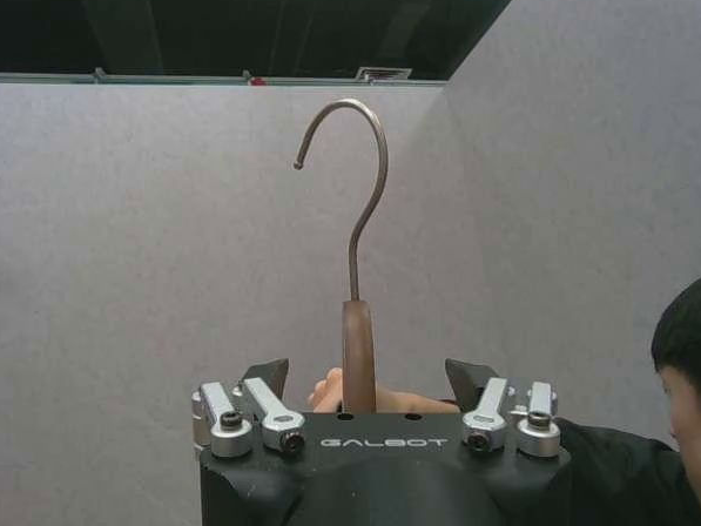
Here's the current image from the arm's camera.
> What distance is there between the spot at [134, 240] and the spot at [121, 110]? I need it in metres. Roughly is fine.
approximately 0.4 m
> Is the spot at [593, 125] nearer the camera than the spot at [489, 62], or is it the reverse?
the spot at [593, 125]
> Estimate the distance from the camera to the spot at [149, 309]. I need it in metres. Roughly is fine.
approximately 1.4 m
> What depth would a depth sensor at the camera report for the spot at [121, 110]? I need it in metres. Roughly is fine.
approximately 1.5 m
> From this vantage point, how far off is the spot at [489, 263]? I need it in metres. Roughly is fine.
approximately 1.7 m
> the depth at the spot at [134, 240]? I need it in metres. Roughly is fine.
approximately 1.4 m
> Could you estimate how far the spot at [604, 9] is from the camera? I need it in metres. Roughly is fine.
approximately 1.1 m
